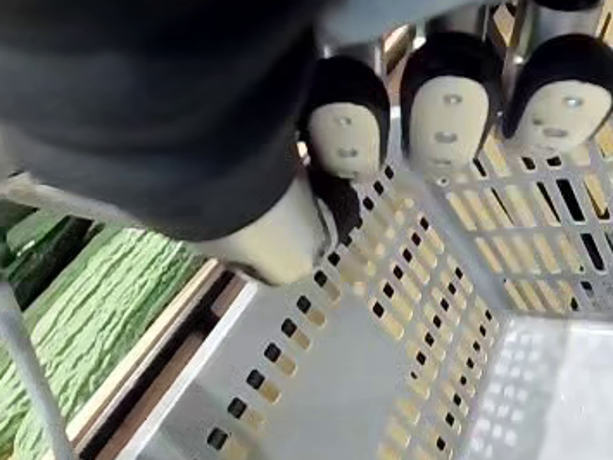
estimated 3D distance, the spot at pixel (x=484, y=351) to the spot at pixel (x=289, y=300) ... 183 mm.
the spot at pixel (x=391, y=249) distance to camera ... 297 mm.
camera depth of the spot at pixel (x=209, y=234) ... 87 mm.
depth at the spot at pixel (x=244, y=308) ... 239 mm.
